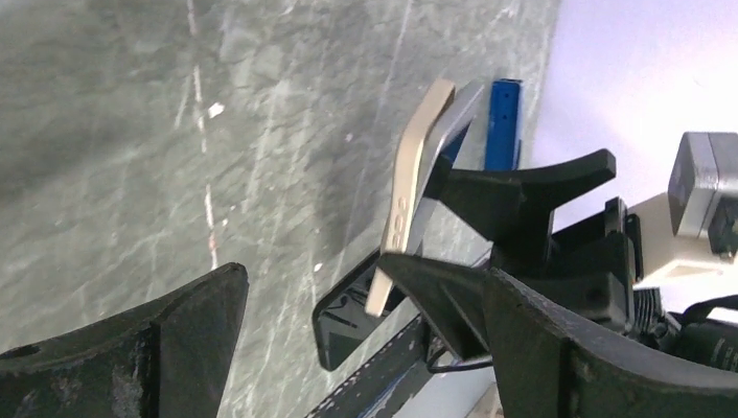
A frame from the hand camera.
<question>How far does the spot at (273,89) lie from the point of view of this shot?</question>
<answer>Looks like 9.9in.</answer>
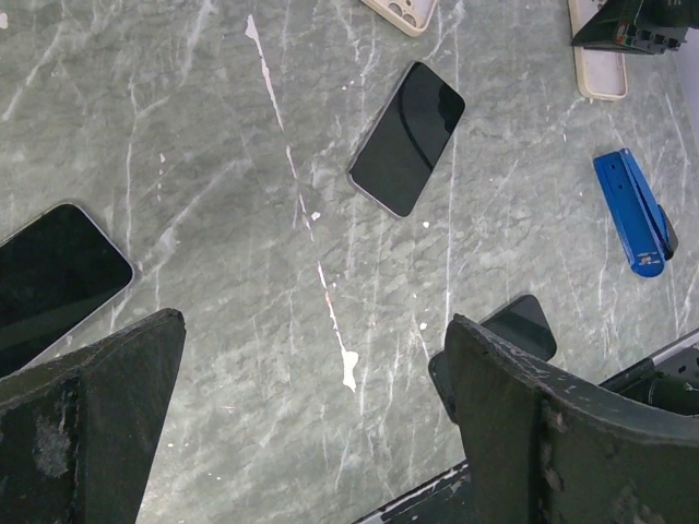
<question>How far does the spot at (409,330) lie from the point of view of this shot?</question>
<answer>Looks like 16.9in.</answer>
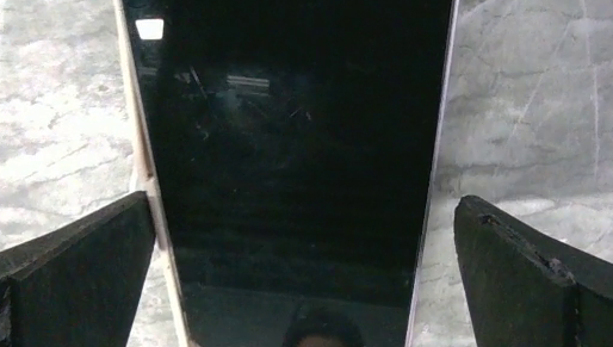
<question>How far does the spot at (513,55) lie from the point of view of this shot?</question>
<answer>Looks like 5.2in.</answer>
